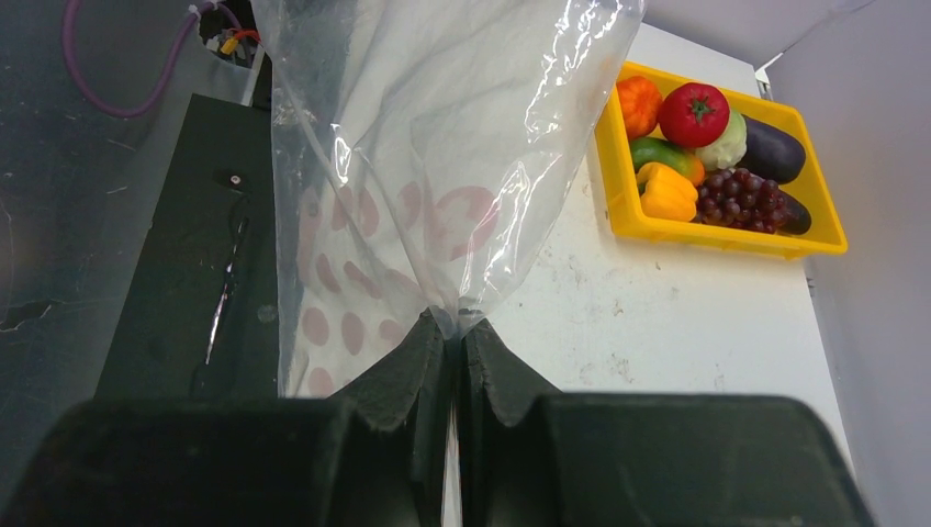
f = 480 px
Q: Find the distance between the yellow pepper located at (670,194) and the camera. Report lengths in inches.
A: I'd estimate 22.1 in.
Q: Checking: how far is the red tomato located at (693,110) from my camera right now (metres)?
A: Roughly 0.574 m.
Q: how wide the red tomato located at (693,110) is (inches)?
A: I'd say 3.1 in.
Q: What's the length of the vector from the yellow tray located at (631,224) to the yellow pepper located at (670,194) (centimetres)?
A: approx 6.1 cm
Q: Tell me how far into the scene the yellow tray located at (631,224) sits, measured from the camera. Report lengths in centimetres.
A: It's about 55.6 cm away.
